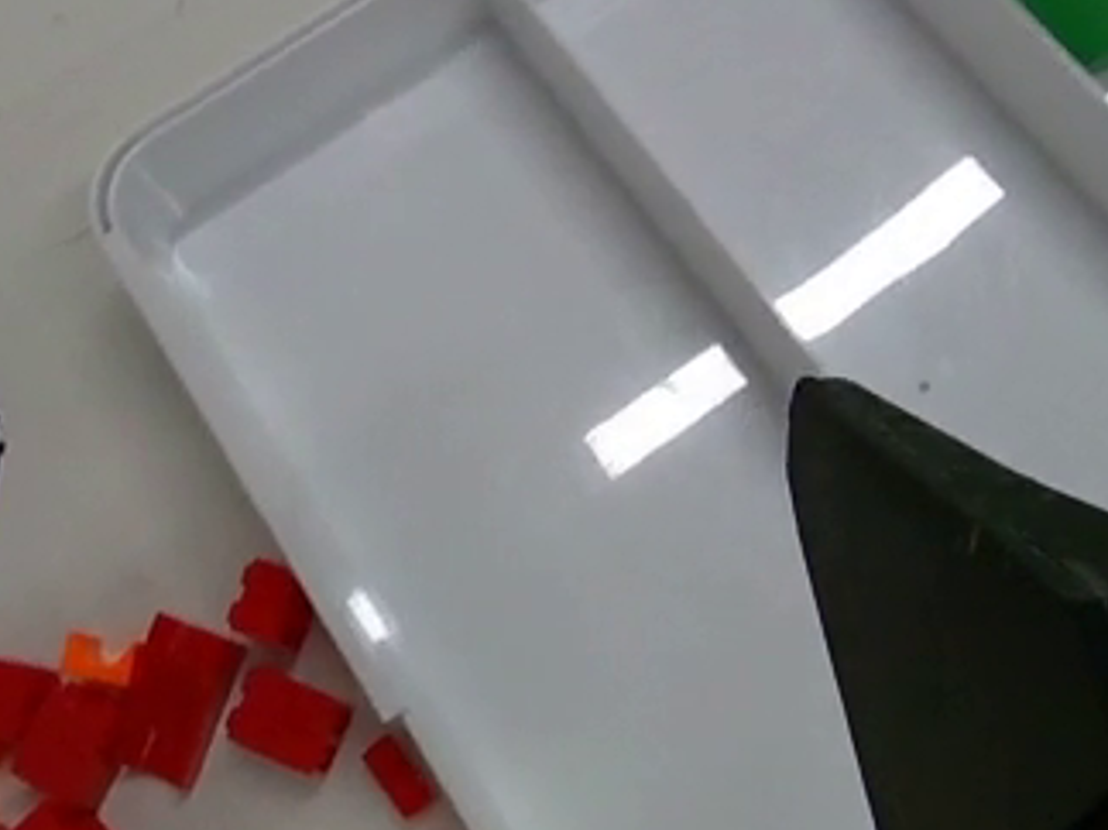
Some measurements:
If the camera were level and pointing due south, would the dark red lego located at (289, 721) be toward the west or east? east
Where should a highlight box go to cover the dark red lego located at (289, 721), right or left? left
